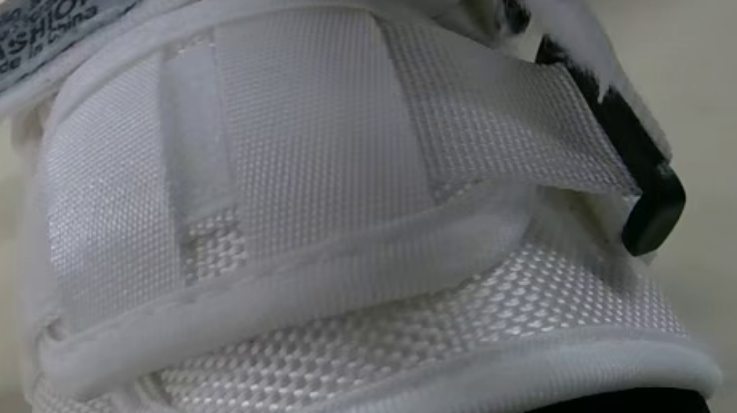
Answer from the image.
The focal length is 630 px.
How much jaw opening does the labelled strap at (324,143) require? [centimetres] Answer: about 1.9 centimetres
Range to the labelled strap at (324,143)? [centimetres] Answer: about 6.4 centimetres
